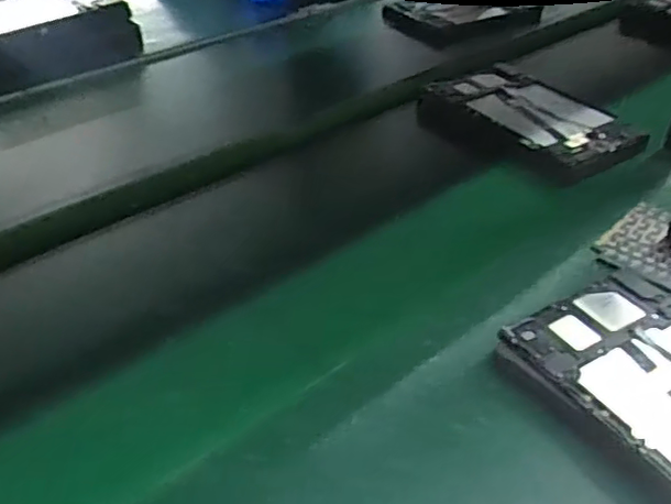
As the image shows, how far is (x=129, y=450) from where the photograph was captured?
450 millimetres

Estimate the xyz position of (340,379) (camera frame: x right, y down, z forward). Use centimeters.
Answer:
(0.4, 9.3, 49.9)

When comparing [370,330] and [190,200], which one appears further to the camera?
[190,200]

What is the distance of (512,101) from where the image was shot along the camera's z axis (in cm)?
82.1

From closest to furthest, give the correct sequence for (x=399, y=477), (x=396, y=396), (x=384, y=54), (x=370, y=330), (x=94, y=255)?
1. (x=399, y=477)
2. (x=396, y=396)
3. (x=370, y=330)
4. (x=94, y=255)
5. (x=384, y=54)

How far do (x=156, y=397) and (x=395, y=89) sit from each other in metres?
0.53

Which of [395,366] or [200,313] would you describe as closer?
[395,366]

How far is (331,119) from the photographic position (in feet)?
2.78

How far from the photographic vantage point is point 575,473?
0.41m

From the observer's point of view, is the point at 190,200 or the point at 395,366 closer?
the point at 395,366

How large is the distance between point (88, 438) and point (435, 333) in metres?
0.26

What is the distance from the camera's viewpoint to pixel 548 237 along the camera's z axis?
0.64 metres

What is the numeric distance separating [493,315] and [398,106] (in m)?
0.39

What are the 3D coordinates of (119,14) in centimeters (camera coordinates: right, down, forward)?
(-31.2, -34.3, 98.3)

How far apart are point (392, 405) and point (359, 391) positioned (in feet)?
0.09

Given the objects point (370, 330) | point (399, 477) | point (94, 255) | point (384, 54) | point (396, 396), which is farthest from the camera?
point (384, 54)

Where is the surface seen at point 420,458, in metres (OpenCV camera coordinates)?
(0.055, 0.132, 0.437)

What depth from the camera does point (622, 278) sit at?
53.8 centimetres

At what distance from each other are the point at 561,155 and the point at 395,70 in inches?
16.65

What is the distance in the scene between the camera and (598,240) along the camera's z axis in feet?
2.04

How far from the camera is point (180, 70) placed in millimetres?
991

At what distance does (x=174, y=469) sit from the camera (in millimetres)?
438

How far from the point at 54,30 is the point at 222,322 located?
0.59 metres
